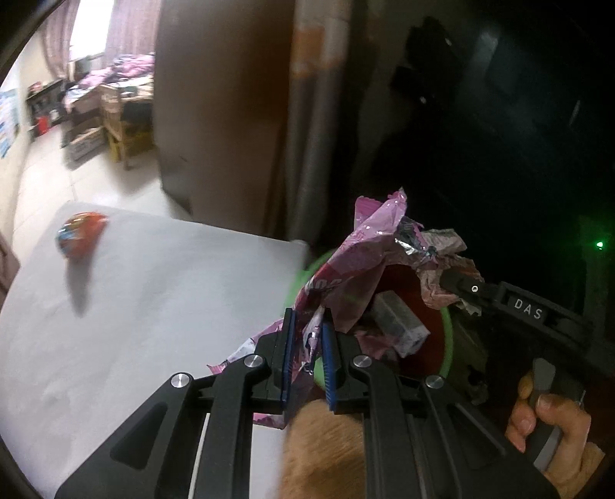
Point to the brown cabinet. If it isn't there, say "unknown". (215, 108)
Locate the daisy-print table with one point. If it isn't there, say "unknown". unknown
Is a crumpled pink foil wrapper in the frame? yep
